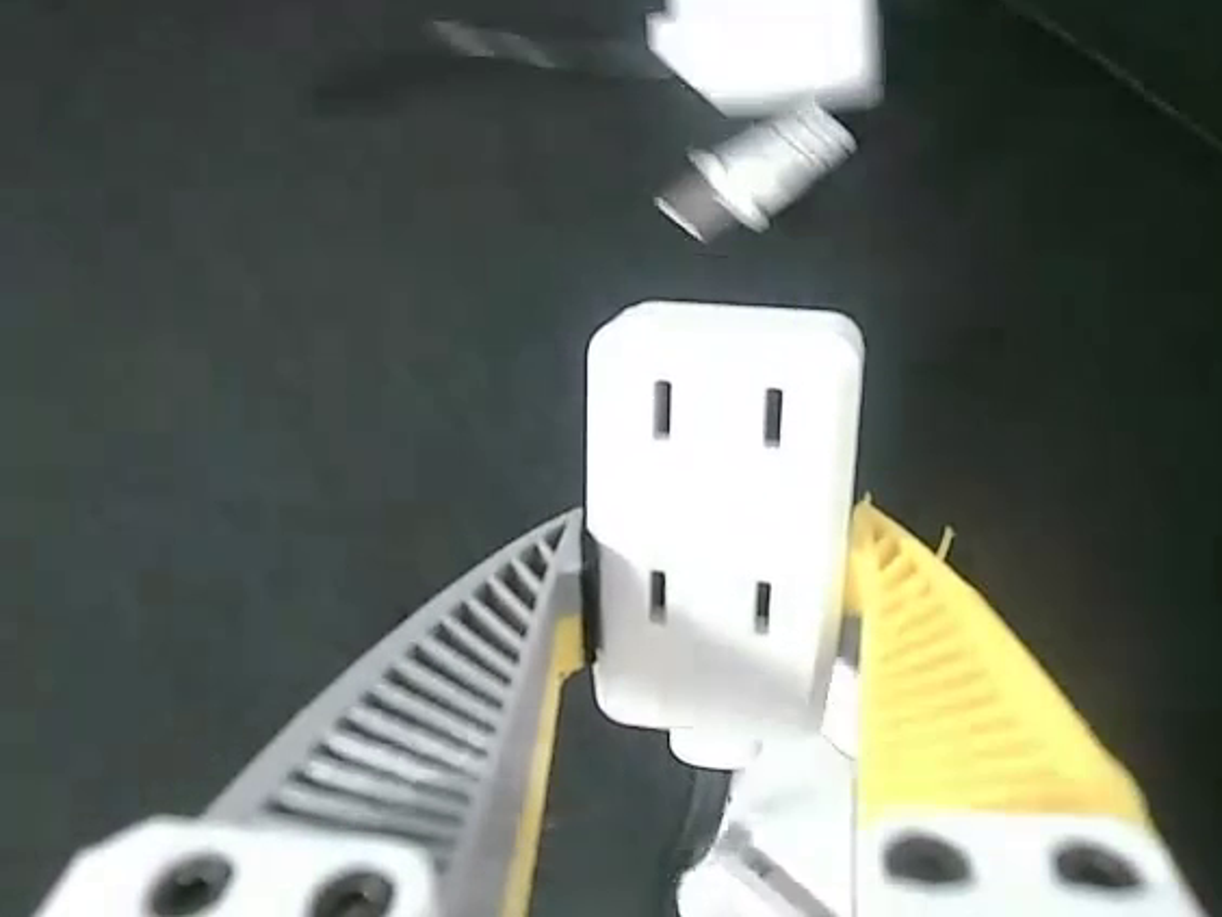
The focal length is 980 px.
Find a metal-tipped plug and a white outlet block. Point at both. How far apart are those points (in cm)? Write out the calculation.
Metal-tipped plug: at (759, 172), depth ≈ 29.3 cm
White outlet block: at (720, 465), depth ≈ 12.2 cm
Gap across the image ≈ 7.6 cm
Depth gap = 29.3 − 12.2 = 17.1 cm
Distance = √(gap across the image² + depth gap²) = √(7.6² + 17.1²) = 18.7 cm
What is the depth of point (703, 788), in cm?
29.0
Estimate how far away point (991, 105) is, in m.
0.279
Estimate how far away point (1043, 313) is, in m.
0.273
